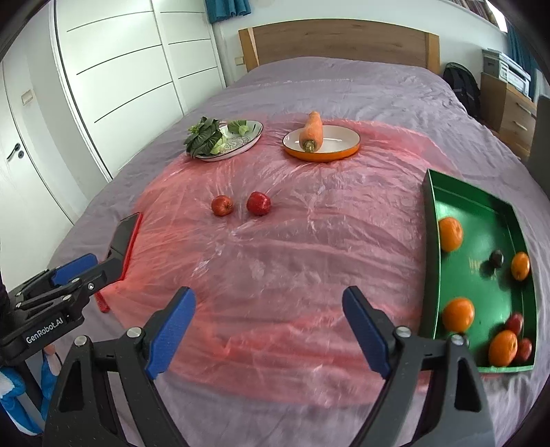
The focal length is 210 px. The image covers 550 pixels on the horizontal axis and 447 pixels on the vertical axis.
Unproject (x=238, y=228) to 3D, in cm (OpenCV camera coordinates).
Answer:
(-4.1, -0.3, 28.6)

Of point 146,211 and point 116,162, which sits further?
point 116,162

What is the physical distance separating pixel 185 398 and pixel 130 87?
1307 mm

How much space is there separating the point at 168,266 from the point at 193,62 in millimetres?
1617

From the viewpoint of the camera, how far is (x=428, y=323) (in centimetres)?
14.5

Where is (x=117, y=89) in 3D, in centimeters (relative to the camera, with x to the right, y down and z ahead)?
(-78.0, -72.5, 69.2)

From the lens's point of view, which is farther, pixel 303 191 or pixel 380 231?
pixel 303 191

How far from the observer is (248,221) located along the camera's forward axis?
29.5cm

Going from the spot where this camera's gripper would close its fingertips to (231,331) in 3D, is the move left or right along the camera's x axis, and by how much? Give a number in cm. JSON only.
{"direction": "left", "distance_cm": 3.8}

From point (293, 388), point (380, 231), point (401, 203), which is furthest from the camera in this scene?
point (401, 203)

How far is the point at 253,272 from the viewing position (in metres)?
0.238

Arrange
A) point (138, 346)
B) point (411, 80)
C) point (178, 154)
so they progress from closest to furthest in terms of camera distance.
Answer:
point (138, 346) → point (178, 154) → point (411, 80)

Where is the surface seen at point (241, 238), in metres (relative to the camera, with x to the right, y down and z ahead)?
(-0.036, 0.010, 0.275)

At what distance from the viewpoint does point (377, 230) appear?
0.242 m

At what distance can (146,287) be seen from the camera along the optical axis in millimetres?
250

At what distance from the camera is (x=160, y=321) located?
3.15 inches

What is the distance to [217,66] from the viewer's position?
140.6cm

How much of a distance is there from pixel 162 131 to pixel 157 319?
1351mm

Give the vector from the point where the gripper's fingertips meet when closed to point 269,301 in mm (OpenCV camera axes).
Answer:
(0, 36, 81)

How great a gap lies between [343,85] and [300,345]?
41.11 inches

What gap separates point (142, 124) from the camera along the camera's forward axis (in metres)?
0.935

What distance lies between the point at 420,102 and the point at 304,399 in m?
1.054

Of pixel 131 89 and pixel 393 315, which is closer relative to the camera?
pixel 393 315

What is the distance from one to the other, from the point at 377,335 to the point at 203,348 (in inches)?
6.93

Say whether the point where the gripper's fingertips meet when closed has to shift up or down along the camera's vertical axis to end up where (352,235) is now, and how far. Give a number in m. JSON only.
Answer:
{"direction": "up", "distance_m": 0.031}

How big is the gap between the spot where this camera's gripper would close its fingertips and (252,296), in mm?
96

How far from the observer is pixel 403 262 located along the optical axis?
208 millimetres
